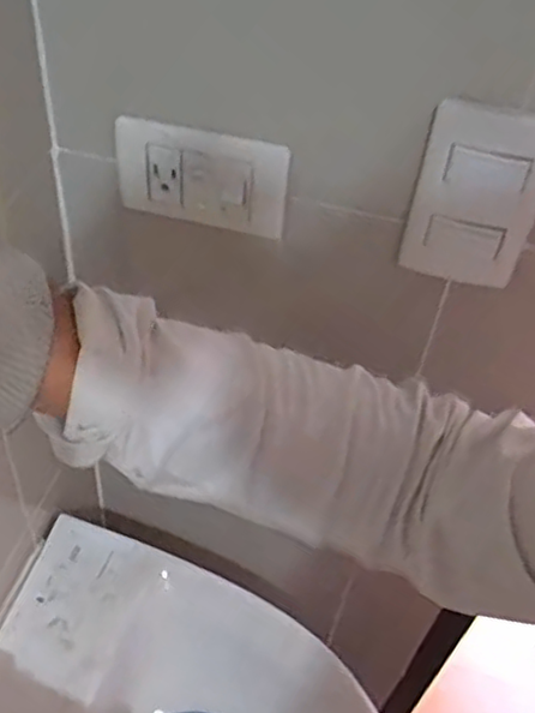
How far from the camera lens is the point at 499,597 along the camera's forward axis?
1.238 ft

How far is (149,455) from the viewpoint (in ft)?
1.078

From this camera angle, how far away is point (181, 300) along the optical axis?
60.4 cm

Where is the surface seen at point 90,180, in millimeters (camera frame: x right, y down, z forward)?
(-124, -122, 556)

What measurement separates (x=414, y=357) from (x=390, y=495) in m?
0.213

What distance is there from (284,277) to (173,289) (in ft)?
0.300

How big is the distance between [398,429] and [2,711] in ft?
1.497

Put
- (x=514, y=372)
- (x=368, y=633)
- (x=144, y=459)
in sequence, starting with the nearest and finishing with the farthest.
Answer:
1. (x=144, y=459)
2. (x=514, y=372)
3. (x=368, y=633)

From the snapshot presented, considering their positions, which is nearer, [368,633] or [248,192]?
[248,192]

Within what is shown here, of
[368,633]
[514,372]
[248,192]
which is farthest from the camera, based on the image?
[368,633]

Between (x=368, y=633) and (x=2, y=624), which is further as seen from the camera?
(x=368, y=633)

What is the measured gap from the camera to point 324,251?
53.2 centimetres

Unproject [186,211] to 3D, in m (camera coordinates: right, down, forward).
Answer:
(-0.056, -0.097, 0.541)

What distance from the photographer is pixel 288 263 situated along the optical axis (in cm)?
55.0

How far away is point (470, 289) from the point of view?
20.42 inches

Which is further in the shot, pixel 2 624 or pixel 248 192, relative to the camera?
pixel 2 624

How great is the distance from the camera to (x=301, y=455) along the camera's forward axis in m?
0.355

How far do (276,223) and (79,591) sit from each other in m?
0.378

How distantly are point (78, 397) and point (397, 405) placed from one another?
155 mm

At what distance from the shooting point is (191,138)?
19.76 inches

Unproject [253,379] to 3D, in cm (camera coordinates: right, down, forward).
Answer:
(-0.7, 1.0, 34.5)

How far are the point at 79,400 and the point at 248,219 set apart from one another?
0.827 ft

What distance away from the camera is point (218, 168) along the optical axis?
0.508 m
